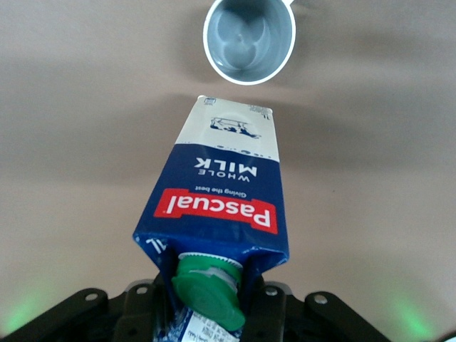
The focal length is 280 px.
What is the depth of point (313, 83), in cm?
35.7
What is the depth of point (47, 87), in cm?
34.2
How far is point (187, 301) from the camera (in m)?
0.11
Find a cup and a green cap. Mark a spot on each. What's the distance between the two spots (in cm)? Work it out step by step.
Cup: at (249, 35), depth ≈ 31.9 cm
Green cap: at (200, 285), depth ≈ 10.8 cm
Difference in the image plane ≈ 20.8 cm
Depth difference = 31.9 - 10.8 = 21.1 cm
Total distance = sqrt(difference in the image plane^2 + depth difference^2) = sqrt(20.8^2 + 21.1^2) = 29.6 cm
